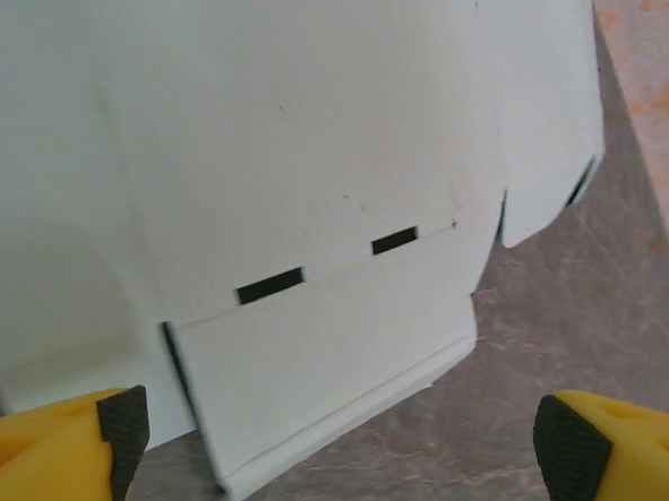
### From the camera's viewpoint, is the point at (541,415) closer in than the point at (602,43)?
yes

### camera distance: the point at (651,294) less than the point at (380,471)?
no

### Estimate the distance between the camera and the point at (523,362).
24.9cm

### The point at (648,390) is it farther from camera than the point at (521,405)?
yes

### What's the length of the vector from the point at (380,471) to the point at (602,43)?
29.9cm

